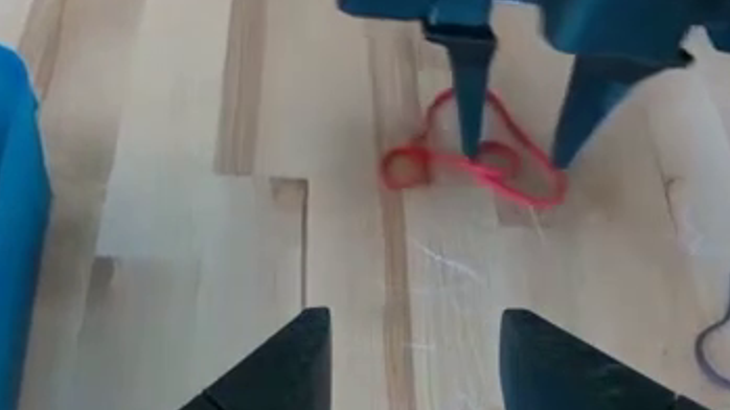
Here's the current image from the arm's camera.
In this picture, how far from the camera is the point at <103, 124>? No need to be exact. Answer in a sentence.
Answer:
The estimated depth of the point at <103, 124> from the camera is 12 inches.
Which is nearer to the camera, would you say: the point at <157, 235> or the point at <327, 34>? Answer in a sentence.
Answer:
Of the two, the point at <157, 235> and the point at <327, 34>, the one nearest the camera is the point at <157, 235>.
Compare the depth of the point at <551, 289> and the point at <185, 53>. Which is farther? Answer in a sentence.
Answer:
For the point at <551, 289> versus the point at <185, 53>, the deeper object is the point at <185, 53>.
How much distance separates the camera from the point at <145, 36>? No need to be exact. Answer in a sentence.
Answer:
The distance from the camera to the point at <145, 36> is 14 inches.
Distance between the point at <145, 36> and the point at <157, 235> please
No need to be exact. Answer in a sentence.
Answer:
Measured point to point, the point at <145, 36> and the point at <157, 235> are 5 inches apart.
